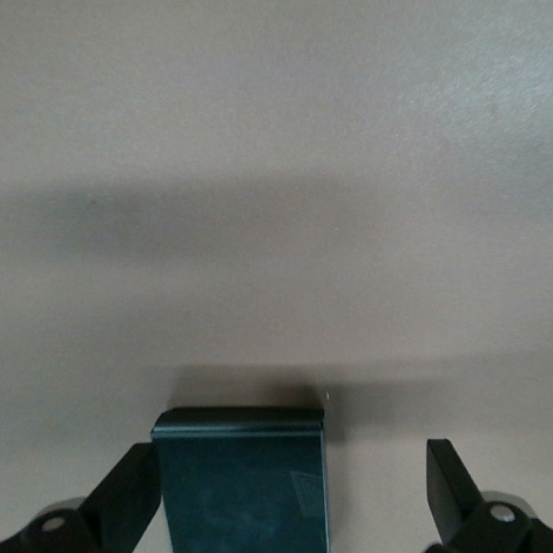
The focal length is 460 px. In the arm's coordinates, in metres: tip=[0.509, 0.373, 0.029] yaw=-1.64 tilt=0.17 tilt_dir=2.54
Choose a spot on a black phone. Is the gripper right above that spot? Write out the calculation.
Black phone: at (243, 483)
Spot straight below the gripper: (301, 414)
Error right in the image ≈ -0.024 m
Error up in the image ≈ -0.029 m
Image right, in the arm's axes = (cos(yaw), sin(yaw)) = (cos(-1.64), sin(-1.64)) = (-0.069, -0.998)
Image up, in the arm's axes = (-sin(yaw), cos(yaw)) = (0.998, -0.069)
Move = error right × image right + error up × image up = -0.024 × (-0.069, -0.998) + (-0.029) × (0.998, -0.069) = (-0.027, 0.026) m
Target = tip + move = (0.509, 0.373) + (-0.027, 0.026) = (0.482, 0.399) m
Length of the move = √((-0.027)² + 0.026²) = 0.037 m
Lined up (within 0.02 m)? 0.037 ≥ 0.02, so no
